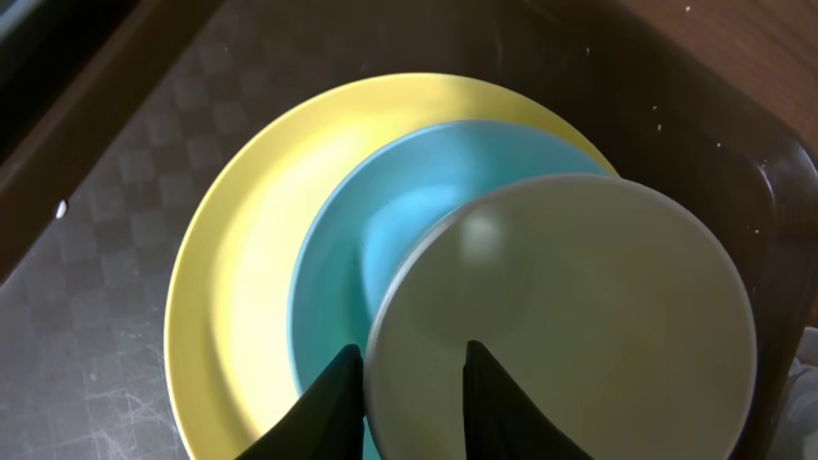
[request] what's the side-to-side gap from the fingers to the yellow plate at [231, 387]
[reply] Left 0.063 meters.
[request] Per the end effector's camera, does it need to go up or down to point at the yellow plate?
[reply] Down.
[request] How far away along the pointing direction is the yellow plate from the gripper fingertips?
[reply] About 0.039 meters.
